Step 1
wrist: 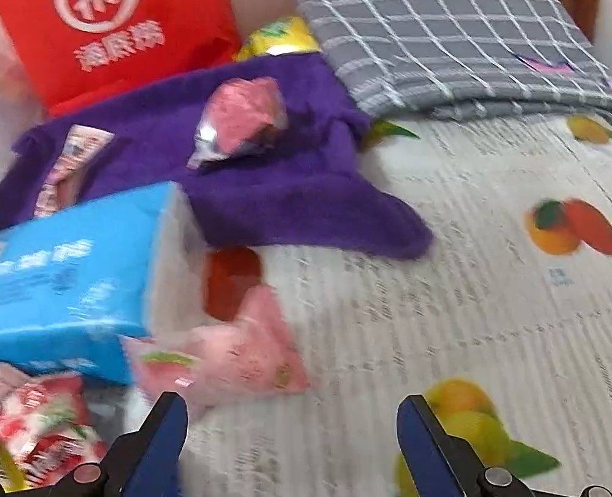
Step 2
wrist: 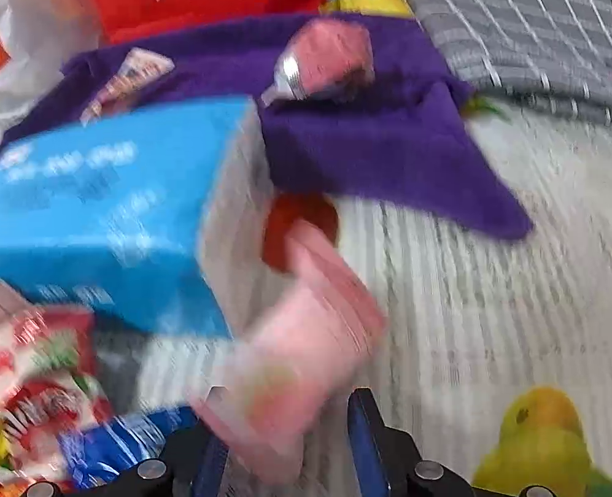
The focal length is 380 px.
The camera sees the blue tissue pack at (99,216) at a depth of 11.1 cm.
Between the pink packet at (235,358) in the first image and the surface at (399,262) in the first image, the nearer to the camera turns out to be the pink packet at (235,358) in the first image.
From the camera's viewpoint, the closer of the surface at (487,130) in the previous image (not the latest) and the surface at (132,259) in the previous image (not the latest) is the surface at (132,259) in the previous image (not the latest).
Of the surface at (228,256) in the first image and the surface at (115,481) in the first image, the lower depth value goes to the surface at (115,481) in the first image.
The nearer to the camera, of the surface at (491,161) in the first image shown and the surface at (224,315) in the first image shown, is the surface at (224,315) in the first image shown.
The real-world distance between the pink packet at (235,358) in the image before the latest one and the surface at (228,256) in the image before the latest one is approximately 8.7 cm.
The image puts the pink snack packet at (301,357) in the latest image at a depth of 10.7 cm.
